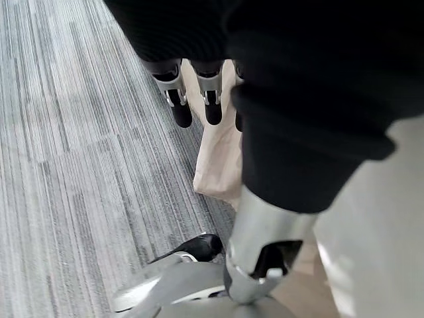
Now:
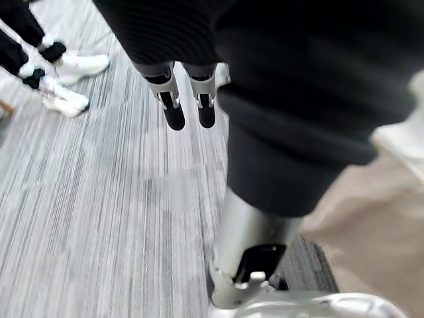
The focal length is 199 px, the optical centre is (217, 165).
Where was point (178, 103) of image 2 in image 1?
moved
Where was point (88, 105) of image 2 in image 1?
out of view
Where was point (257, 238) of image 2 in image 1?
moved
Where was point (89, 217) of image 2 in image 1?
out of view
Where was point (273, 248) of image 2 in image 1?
on the gripper
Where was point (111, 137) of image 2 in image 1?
out of view
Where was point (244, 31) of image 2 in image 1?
on the gripper
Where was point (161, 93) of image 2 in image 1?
on the gripper
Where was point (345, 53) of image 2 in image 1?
on the gripper
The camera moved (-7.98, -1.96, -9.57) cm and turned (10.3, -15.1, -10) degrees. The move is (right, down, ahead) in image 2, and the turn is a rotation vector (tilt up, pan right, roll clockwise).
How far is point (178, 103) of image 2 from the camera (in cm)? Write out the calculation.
Match in image 1: it moved, so can't triangulate
Depth ≈ 17.2 cm
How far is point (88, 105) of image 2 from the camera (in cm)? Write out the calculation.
Match in image 1: out of view, so can't triangulate
Depth ≈ 89.2 cm
